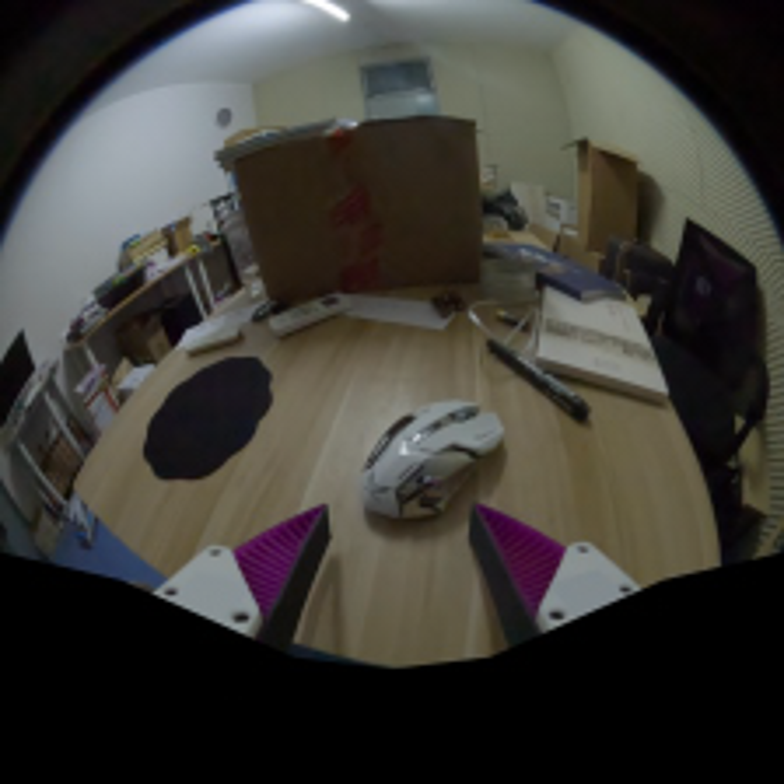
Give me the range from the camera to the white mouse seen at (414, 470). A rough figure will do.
It's 0.19 meters away.

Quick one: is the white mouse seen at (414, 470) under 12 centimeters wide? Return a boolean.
true

